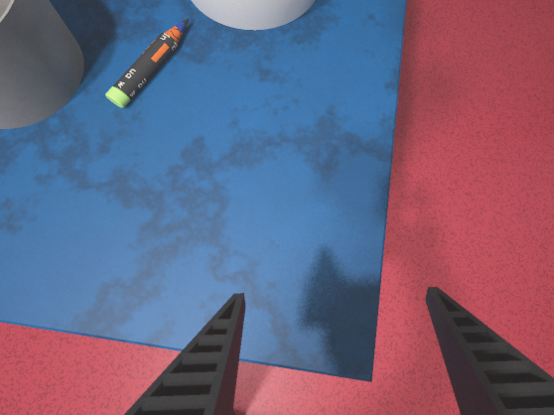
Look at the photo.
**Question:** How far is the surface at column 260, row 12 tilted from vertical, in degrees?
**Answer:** ~9°

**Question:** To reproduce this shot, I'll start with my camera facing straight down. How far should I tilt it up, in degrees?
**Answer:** ~13°

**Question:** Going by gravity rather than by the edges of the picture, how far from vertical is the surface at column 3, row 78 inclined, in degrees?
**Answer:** ~4°

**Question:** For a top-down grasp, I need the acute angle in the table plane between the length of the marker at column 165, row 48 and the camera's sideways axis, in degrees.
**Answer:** ~58°

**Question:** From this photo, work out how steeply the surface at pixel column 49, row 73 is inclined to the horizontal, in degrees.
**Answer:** ~85°

